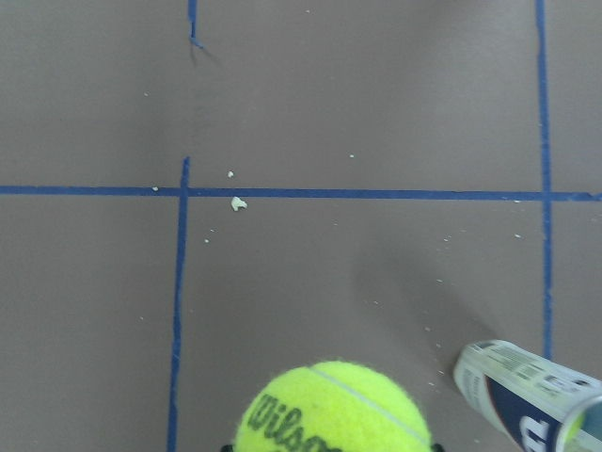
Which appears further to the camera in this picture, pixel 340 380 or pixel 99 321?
pixel 99 321

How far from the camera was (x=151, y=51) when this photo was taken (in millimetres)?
497

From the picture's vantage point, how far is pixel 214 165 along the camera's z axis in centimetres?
48.7

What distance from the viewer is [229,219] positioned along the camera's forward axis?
0.482 metres

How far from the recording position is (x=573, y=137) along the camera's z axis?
1.578 ft

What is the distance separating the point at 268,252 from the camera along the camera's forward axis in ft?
1.570

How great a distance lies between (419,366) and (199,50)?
42.6 cm

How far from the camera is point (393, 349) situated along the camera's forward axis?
0.469m

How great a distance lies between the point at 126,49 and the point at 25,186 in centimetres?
19.2

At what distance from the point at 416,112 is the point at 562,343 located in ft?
0.966

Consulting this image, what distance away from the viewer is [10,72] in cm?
49.9

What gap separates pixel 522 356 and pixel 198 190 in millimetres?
357

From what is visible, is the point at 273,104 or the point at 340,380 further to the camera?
the point at 273,104

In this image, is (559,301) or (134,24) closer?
(559,301)

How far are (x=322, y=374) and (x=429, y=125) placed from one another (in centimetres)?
40.7

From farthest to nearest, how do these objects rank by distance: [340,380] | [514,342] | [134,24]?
1. [134,24]
2. [514,342]
3. [340,380]

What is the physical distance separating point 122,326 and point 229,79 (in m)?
0.297

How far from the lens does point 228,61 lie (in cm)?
49.5

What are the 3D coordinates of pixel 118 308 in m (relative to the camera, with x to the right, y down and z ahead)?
(-0.200, 0.087, 0.477)

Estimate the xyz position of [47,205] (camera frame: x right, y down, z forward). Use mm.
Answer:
(-283, -25, 487)

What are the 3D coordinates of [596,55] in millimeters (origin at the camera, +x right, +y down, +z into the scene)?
(331, -194, 487)

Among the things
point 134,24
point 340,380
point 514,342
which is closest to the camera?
point 340,380

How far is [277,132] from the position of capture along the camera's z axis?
0.488 metres
